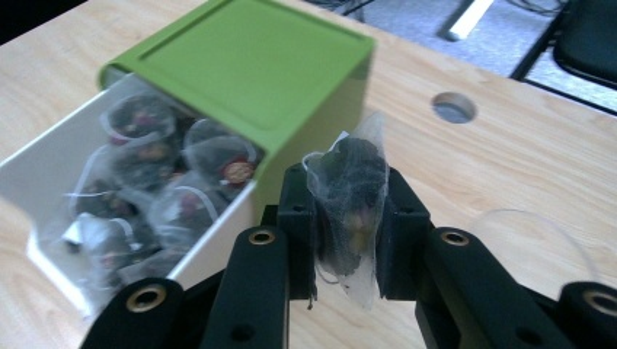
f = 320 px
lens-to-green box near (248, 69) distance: 0.21 m
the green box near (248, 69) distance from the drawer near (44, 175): 0.15 m
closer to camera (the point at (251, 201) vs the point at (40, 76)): the point at (251, 201)
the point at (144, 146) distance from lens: 0.21 m
